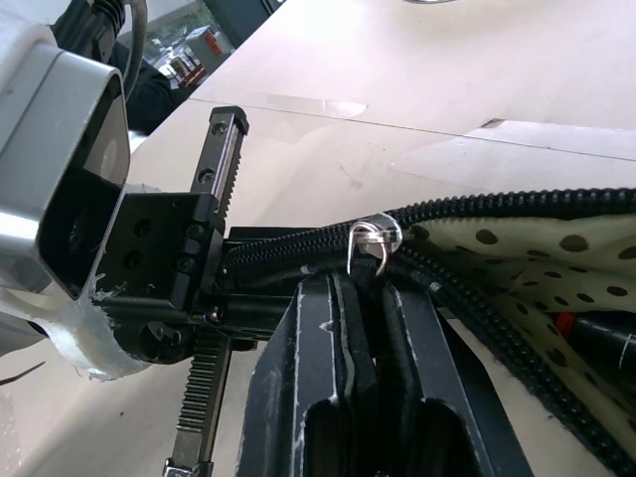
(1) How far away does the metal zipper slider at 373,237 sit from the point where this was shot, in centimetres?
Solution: Roughly 8.2 cm.
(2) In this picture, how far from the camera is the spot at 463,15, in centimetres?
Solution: Somewhere near 30.1 cm.
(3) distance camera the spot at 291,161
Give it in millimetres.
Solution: I'd say 297 mm.
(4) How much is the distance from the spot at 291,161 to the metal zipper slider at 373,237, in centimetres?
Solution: Best guess: 22.5 cm.
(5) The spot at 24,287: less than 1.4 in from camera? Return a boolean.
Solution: False
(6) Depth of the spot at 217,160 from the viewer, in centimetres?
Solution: The depth is 13.3 cm.
